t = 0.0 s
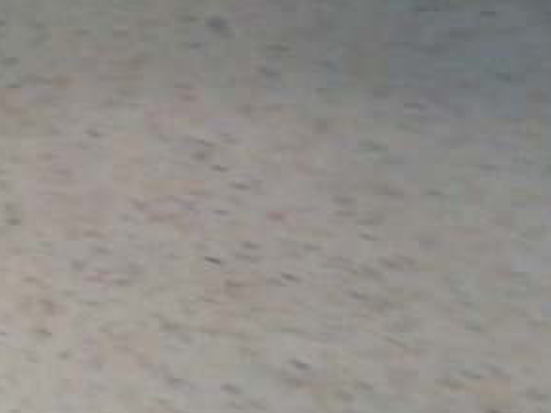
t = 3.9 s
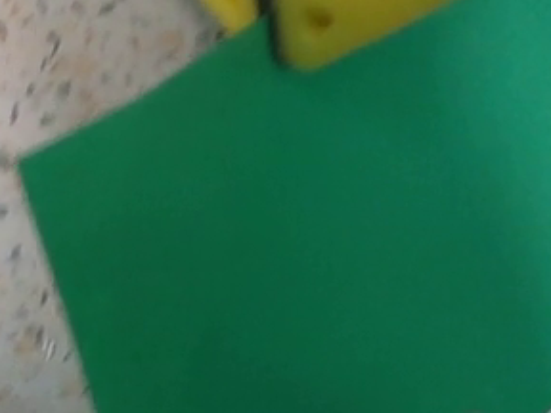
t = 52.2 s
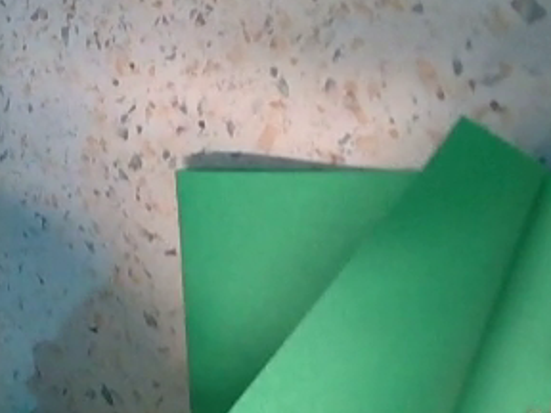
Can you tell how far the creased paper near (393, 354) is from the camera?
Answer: 0.116 m
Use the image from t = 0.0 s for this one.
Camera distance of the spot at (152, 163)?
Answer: 0.221 m
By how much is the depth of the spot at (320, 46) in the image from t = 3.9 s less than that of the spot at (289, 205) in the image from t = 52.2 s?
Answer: 0.042 m
